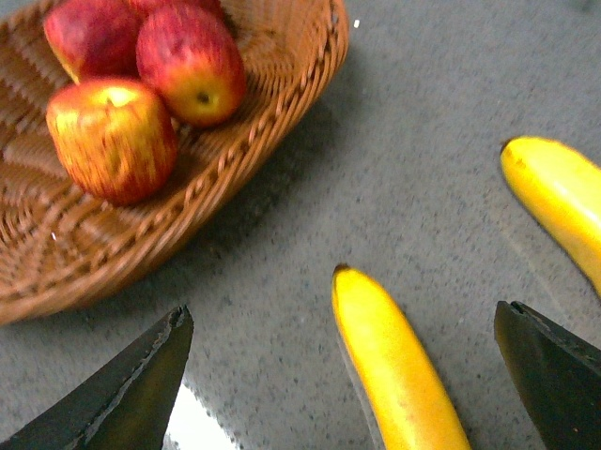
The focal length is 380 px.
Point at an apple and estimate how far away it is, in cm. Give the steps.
Location: (112, 137)
Edge pixels: (91, 79), (139, 200)
Apparent span = sqrt((139 - 91)^2 + (200 - 79)^2) = 130 px
Real span ≈ 7.2 cm
Distance = focal length * real span / apparent span = 380 * 7.2 / 130 = 21.0 cm
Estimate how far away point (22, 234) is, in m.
0.232
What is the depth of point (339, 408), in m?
0.186
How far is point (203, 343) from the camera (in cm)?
20.9
